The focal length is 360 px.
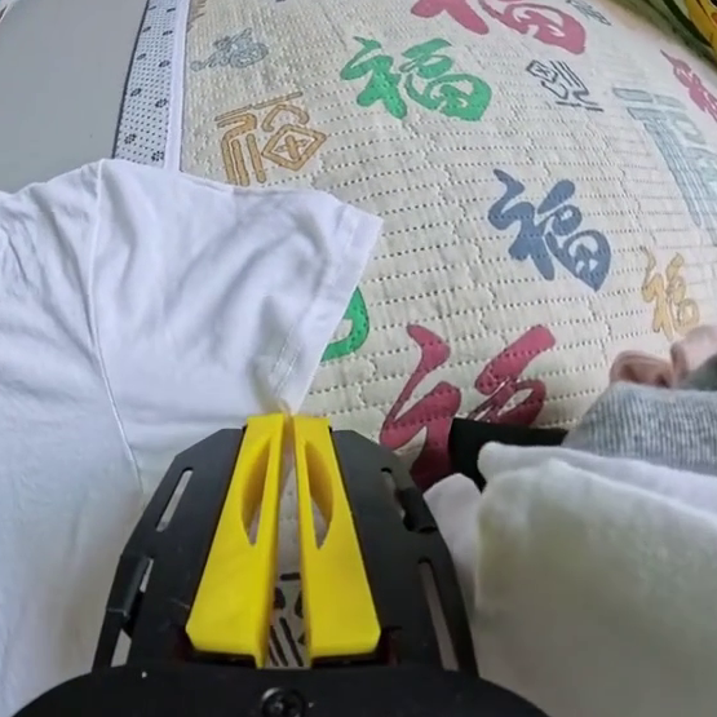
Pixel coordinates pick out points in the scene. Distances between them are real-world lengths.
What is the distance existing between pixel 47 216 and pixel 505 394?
41.1 centimetres

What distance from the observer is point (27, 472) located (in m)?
0.20

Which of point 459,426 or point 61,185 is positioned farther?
point 61,185

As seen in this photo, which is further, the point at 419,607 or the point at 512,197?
the point at 512,197

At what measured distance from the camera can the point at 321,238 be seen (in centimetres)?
25.0

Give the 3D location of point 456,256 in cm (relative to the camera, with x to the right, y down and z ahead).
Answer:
(6.7, -7.0, 24.4)

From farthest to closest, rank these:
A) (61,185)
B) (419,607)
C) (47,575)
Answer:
1. (61,185)
2. (47,575)
3. (419,607)

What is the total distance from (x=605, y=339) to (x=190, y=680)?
0.963 feet

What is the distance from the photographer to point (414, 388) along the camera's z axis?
0.764ft

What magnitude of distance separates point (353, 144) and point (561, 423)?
0.814 ft

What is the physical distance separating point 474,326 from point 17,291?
0.38 meters

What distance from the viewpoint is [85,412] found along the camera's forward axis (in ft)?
0.71

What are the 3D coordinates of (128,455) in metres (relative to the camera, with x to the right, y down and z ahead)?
(-0.162, 0.064, 0.215)

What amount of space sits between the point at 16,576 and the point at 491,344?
1.422 ft

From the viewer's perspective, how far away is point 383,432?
22.8cm

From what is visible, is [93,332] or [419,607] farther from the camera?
[93,332]

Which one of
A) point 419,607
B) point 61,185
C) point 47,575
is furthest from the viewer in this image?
point 61,185

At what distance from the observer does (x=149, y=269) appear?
243 mm

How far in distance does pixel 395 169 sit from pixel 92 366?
0.27m

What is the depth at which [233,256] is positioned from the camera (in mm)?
249

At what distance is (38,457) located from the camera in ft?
0.67

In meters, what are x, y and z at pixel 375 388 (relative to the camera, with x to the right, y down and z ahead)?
(0.011, 0.019, 0.234)

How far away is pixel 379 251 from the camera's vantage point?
0.810 ft
